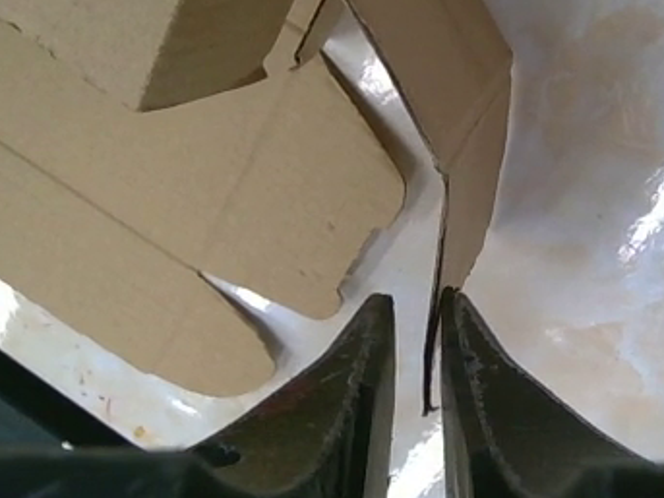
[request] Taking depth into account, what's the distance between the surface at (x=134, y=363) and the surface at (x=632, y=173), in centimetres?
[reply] 18.7 centimetres
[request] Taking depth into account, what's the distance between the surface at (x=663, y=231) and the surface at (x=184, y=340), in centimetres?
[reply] 16.4 centimetres
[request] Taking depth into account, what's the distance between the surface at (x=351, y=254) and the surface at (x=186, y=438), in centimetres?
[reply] 11.0 centimetres
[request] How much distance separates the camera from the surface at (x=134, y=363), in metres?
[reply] 0.287 metres
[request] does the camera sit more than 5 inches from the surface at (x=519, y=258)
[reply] yes
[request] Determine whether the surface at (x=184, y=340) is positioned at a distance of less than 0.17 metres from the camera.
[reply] no
